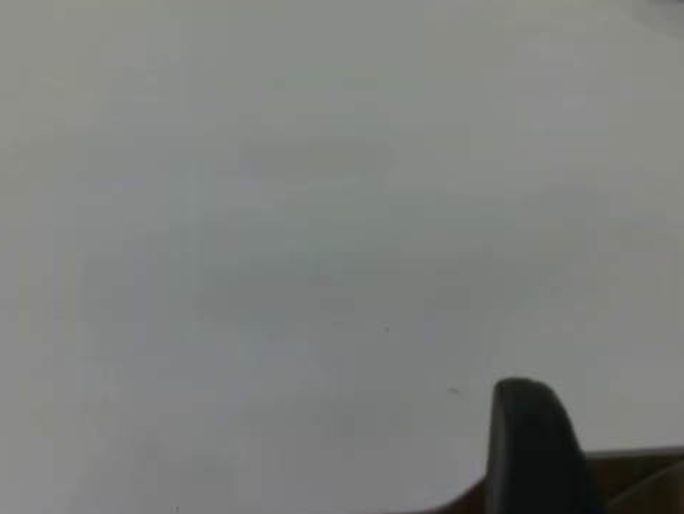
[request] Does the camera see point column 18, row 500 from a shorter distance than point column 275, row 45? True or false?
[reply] true
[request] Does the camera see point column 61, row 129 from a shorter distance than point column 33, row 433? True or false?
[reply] false
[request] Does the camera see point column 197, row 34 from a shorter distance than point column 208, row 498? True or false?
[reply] false
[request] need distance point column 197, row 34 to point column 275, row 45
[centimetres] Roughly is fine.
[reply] 5 cm
